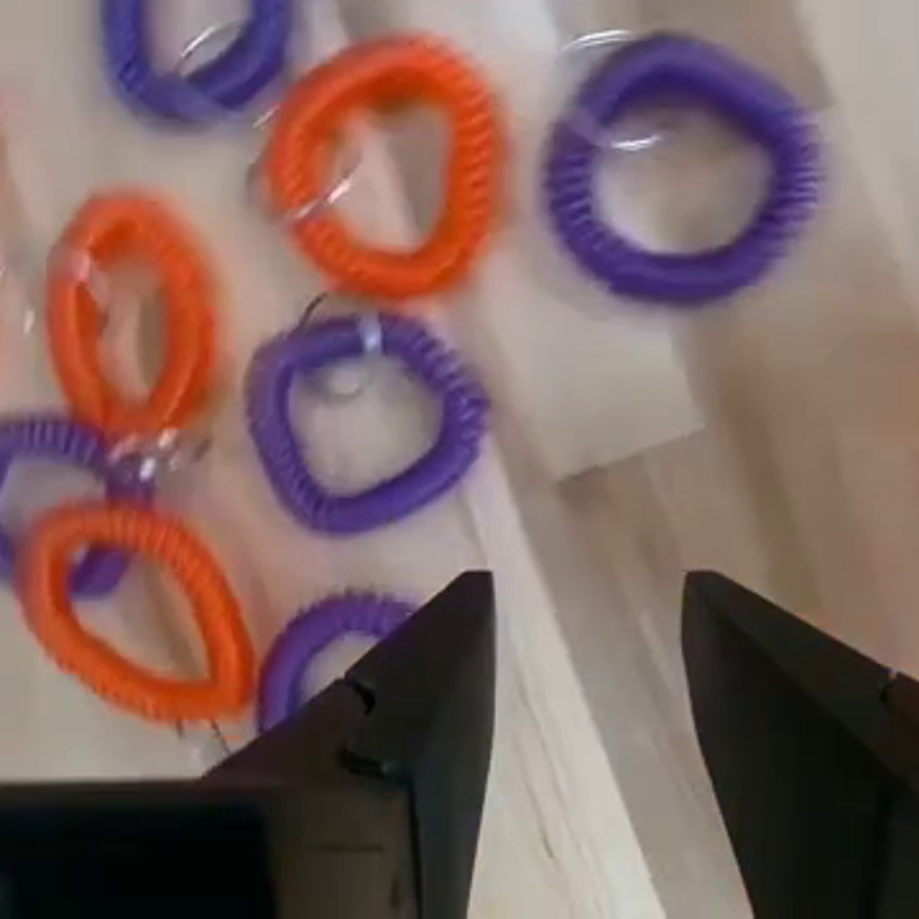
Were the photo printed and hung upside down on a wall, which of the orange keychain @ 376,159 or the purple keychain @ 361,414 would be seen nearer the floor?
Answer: the orange keychain
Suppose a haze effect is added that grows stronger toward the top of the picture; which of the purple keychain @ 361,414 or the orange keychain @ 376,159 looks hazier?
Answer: the orange keychain
